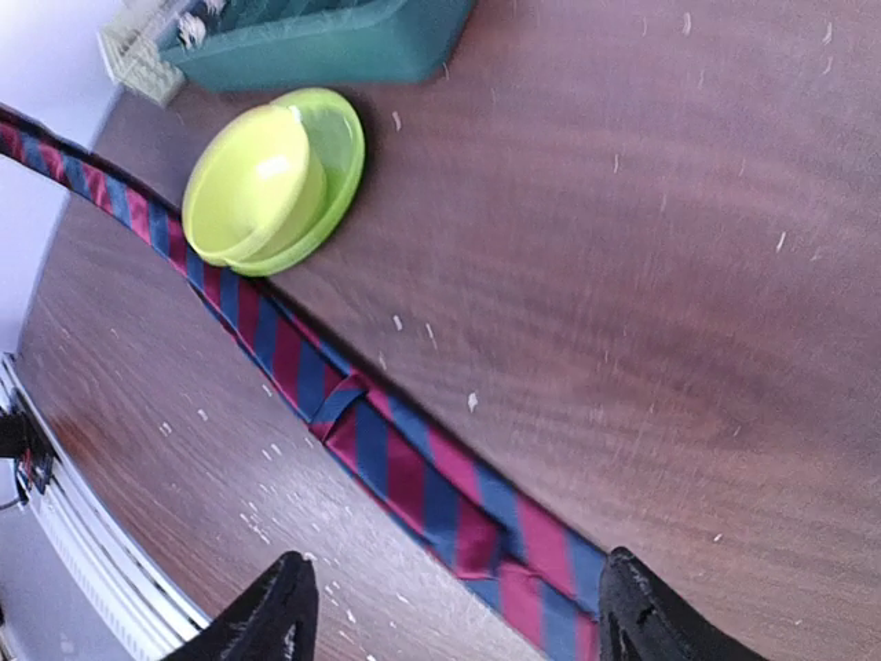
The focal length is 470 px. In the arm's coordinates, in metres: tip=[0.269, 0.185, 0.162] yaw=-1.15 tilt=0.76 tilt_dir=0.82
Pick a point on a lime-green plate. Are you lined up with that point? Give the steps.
Lime-green plate: at (328, 117)
Spot straight below the gripper: (554, 504)
Error right in the image ≈ -0.140 m
Error up in the image ≈ 0.269 m
Image right, in the arm's axes = (cos(yaw), sin(yaw)) = (cos(-1.15), sin(-1.15)) = (0.408, -0.913)
Image up, in the arm's axes = (-sin(yaw), cos(yaw)) = (0.913, 0.408)
Move = error right · image right + error up · image up = -0.140 · (0.408, -0.913) + 0.269 · (0.913, 0.408) = (0.188, 0.238) m
Target = tip + move = (0.269, 0.185) + (0.188, 0.238) = (0.457, 0.423) m
Distance to move = √(0.188² + 0.238²) = 0.303 m
Lined up (within 0.02 m)? 0.303 ≥ 0.02, so no
